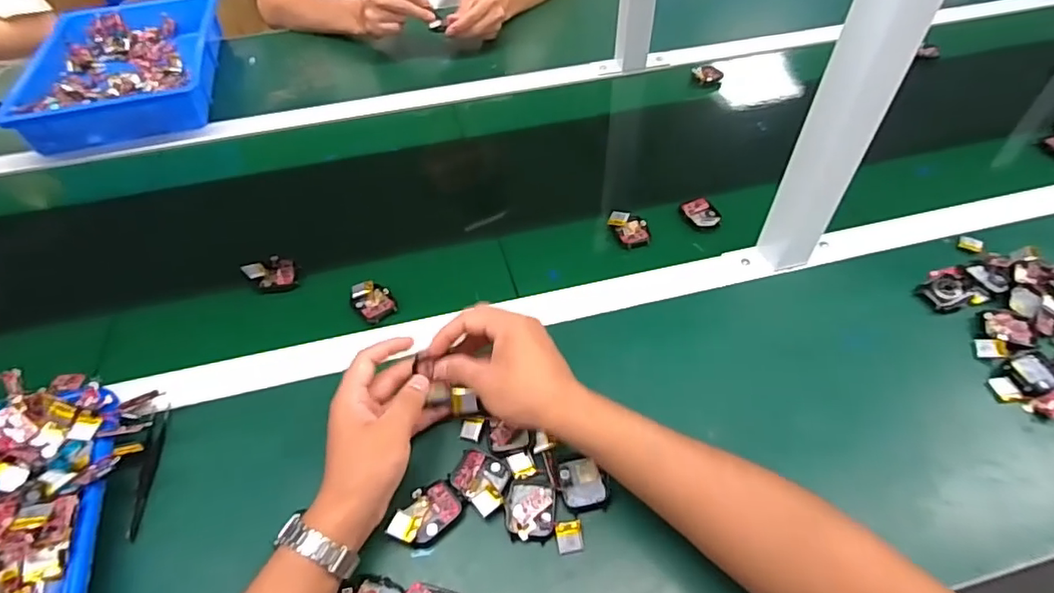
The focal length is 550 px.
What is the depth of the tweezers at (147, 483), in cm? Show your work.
Opposite edges: (163, 411), (128, 540)
Physical span parallel to the image plane ≈ 11.2 cm
Span in pixels = √((163 - 128)² + (540 - 411)²) = 134 px
Distance = focal length × physical span / span in pixels = 550 × 11.2 / 134 = 46.0 cm
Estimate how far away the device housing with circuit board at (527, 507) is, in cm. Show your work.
Opposite edges: (538, 473), (538, 540)
Physical span parallel to the image plane ≈ 5.2 cm
Span in pixels = 540 - 473 = 67 px
Distance = focal length × physical span / span in pixels = 550 × 5.2 / 67 = 42.7 cm
